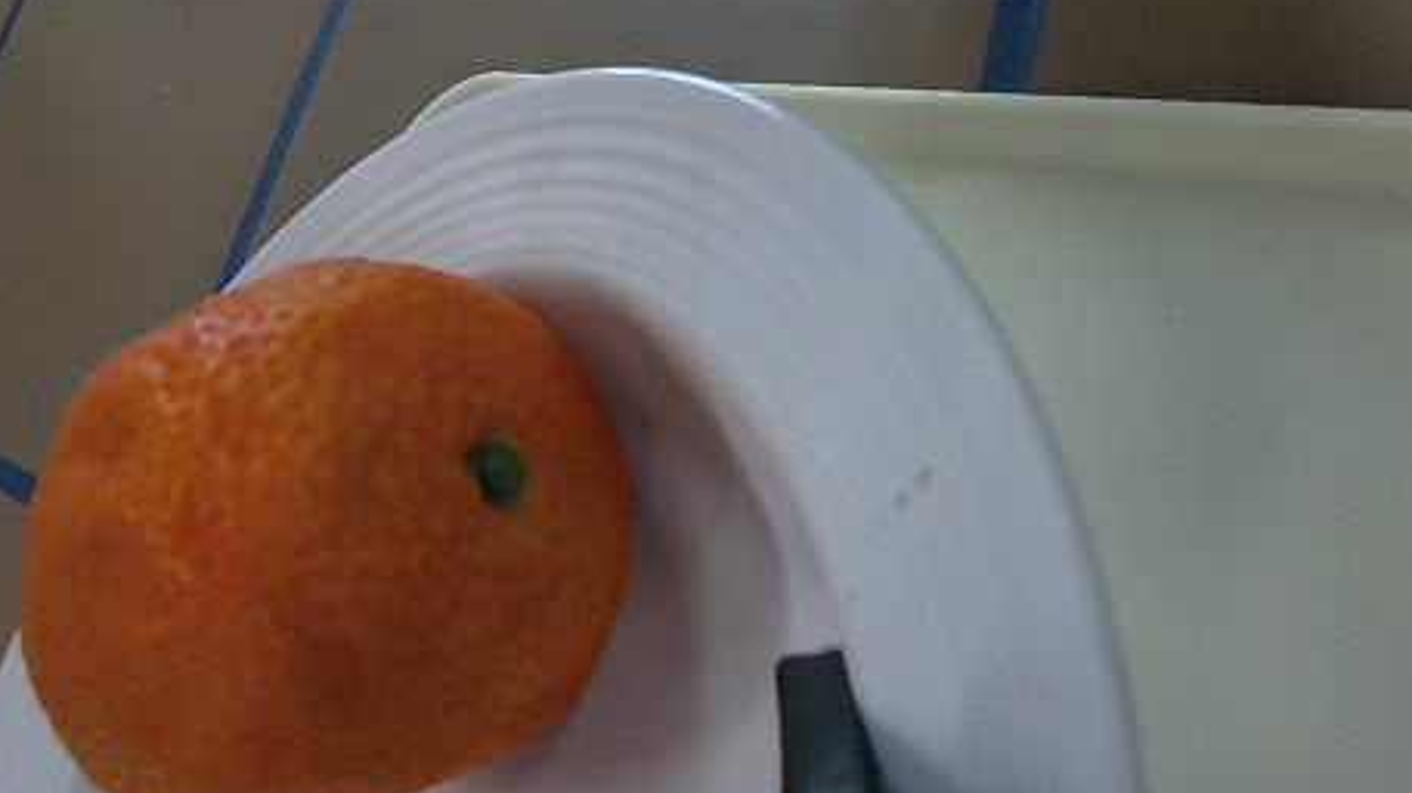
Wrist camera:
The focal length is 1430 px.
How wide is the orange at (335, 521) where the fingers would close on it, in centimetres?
7.3 cm
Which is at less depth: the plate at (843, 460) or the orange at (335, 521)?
the plate
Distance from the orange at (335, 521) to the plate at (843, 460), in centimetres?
6.2 cm
